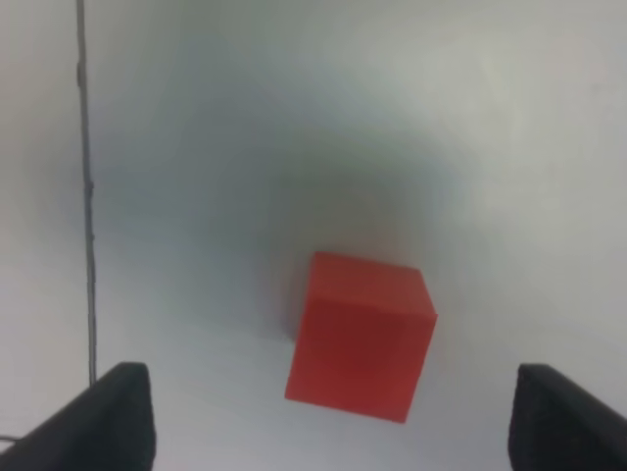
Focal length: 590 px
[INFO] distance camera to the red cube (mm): 184
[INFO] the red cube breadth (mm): 40
